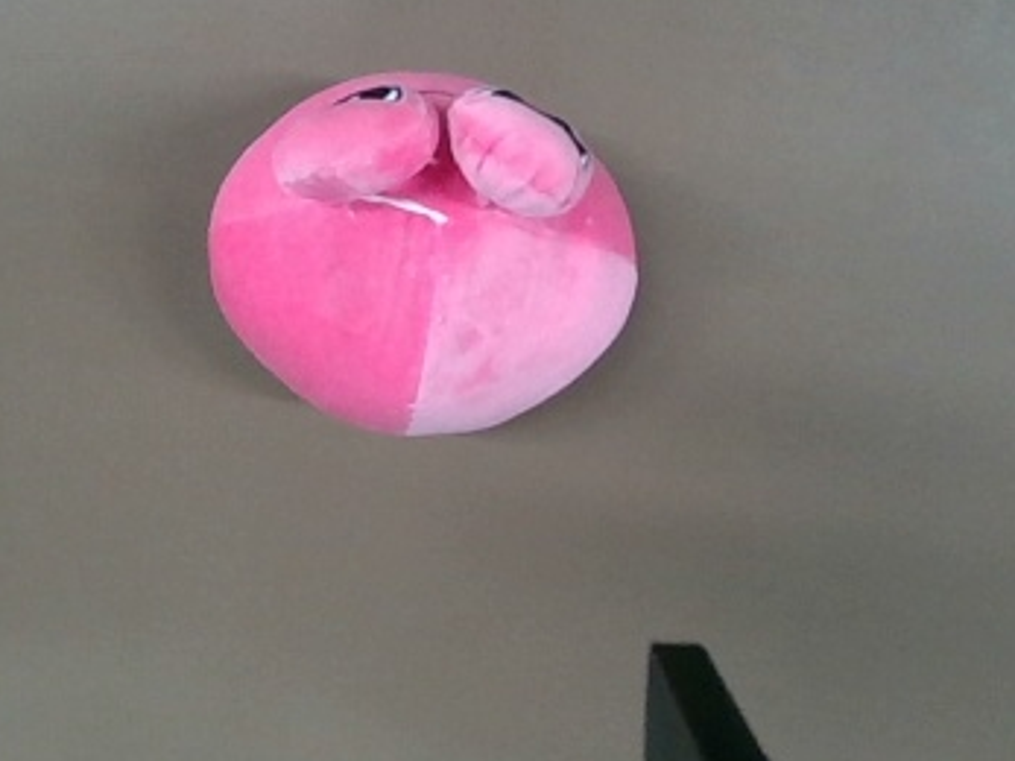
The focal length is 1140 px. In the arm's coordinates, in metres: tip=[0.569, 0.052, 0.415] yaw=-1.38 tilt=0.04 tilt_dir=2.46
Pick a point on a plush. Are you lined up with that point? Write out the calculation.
Plush: at (416, 241)
Going straight down, the gripper lands at: (391, 313)
Offset right in the picture ≈ 0.009 m
Offset up in the picture ≈ 0.028 m
Picture right, in the arm's axes = (cos(yaw), sin(yaw)) = (cos(-1.38), sin(-1.38)) = (0.190, -0.982)
Picture up, in the arm's axes = (-sin(yaw), cos(yaw)) = (0.982, 0.190)
Move = offset right · picture right + offset up · picture up = 0.009 · (0.190, -0.982) + 0.028 · (0.982, 0.190) = (0.029, -0.004) m
Target = tip + move = (0.569, 0.052) + (0.029, -0.004) = (0.598, 0.048) m
Distance to move = √(0.029² + (-0.004)²) = 0.029 m
Lined up (within 0.02 m)? 0.029 ≥ 0.02, so no
